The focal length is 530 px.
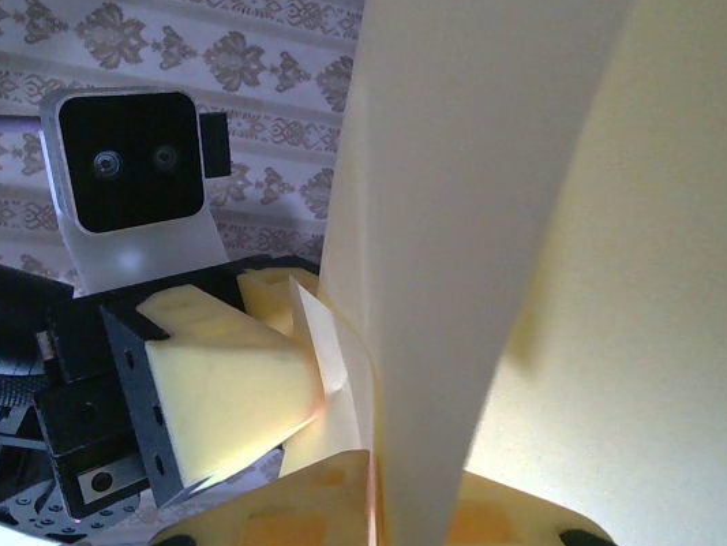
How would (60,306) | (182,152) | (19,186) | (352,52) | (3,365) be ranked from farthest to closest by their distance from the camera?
(352,52), (19,186), (3,365), (182,152), (60,306)

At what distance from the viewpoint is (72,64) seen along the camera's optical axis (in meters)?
0.58

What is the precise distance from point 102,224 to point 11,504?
0.18 metres

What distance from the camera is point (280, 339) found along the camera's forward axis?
13.0 cm

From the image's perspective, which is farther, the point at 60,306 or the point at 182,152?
the point at 182,152

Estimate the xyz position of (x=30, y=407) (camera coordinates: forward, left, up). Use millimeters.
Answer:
(221, 139, -56)

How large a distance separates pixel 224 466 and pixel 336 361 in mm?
34

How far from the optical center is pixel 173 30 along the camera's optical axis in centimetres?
59.9

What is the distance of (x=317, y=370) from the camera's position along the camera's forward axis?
13.1 cm

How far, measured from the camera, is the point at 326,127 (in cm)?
67.9

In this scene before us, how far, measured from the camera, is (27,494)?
0.26 meters

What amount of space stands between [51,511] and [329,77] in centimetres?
55.2

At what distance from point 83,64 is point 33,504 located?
0.49 m

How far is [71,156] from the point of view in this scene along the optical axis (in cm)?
15.7

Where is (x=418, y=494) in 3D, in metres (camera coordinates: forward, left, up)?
(0.074, -0.008, -0.031)

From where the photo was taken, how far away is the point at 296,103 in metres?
0.66

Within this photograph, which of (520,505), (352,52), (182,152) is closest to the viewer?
(520,505)

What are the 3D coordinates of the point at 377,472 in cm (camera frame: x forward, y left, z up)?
(8.3, -0.2, -3.1)

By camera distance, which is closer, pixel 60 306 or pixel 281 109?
pixel 60 306

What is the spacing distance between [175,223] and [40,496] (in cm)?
17.0

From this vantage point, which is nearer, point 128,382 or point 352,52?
point 128,382

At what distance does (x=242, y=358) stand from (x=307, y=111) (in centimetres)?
59.1

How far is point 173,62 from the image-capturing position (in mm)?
608
